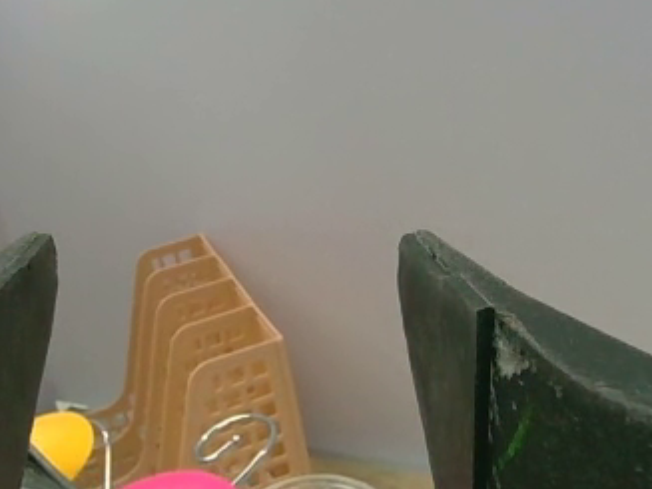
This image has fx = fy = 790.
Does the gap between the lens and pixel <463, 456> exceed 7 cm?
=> Yes.
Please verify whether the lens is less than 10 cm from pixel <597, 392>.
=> Yes.
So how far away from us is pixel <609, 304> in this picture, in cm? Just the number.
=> 79
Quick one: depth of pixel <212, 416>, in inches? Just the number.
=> 26
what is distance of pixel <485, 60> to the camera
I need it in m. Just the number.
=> 0.74
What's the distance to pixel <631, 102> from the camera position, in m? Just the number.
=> 0.70
